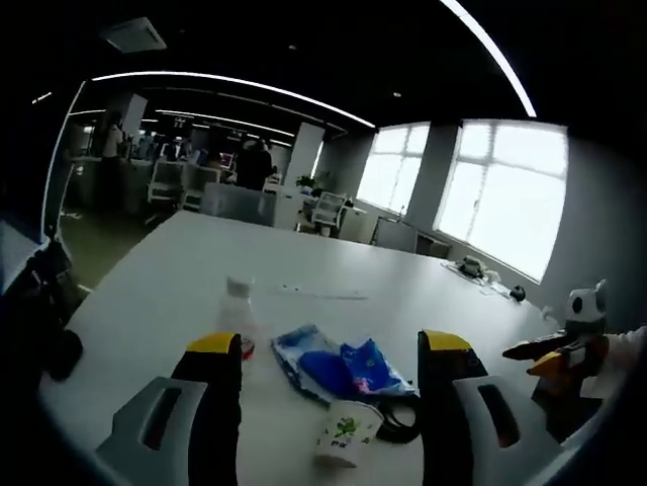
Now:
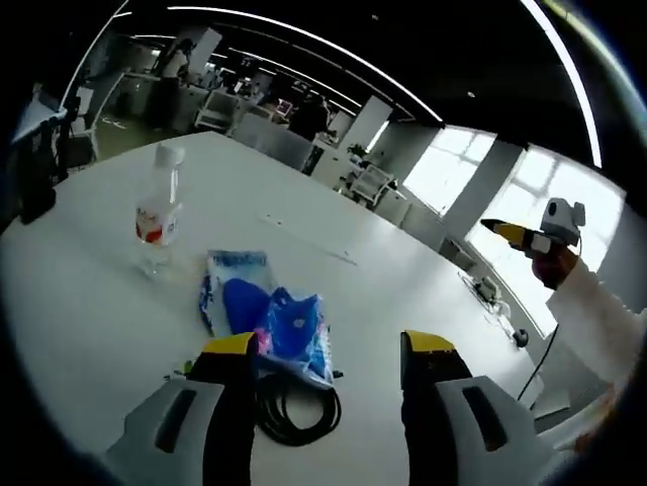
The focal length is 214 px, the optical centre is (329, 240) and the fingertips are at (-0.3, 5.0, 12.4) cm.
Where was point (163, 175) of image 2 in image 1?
[242, 302]
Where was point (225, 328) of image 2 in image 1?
[327, 393]
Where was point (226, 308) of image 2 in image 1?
[314, 378]
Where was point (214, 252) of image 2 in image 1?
[276, 339]
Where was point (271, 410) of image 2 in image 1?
[386, 424]
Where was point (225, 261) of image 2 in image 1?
[289, 343]
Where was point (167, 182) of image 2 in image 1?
[247, 307]
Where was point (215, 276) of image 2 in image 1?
[290, 358]
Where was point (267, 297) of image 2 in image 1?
[338, 356]
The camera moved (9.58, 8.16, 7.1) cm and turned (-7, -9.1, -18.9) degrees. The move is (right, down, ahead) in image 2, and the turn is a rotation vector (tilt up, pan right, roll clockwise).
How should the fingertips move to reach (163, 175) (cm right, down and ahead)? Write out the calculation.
In image 1: (242, 302)
Lens distortion: too large to triangulate
Depth ≈ 16.0 cm
Right of the camera ≈ -16.8 cm
Down from the camera ≈ -6.6 cm
From the fingertips = (right, down, depth) - fingertips = (-16.8, -6.6, 16.0) - (-0.3, 5.0, 12.4) = (-16.5, -11.6, 3.6) cm
Would the fingertips close on that exact spot? no
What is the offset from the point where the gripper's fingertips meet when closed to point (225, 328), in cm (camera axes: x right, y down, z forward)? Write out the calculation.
In image 1: (327, 393)
Lens distortion: significant, but it mostly cancels in the depth
With the camera's turn undone = (327, 393) rotated by (7, 9.1, 18.9) degrees = (318, 353)
Shift in x = 318 - 225 = 93 px
Pixels from centre = 318 - 329 = -11 px
Depth = (focal length * move right - pixels from centre * move ahead) / shift = (214 * 9.58 - (-11) * 7.1) / 93 = (2050.12 - (-78.1)) / 93 = 2128.22 / 93 = 22.9 cm
Right of the camera ≈ -13.0 cm
Down from the camera ≈ 11.0 cm
From the fingertips = (right, down, depth) - fingertips = (-13.0, 11.0, 22.9) - (-0.3, 5.0, 12.4) = (-12.7, 6.0, 10.5) cm
Would the fingertips close on that exact spot? no
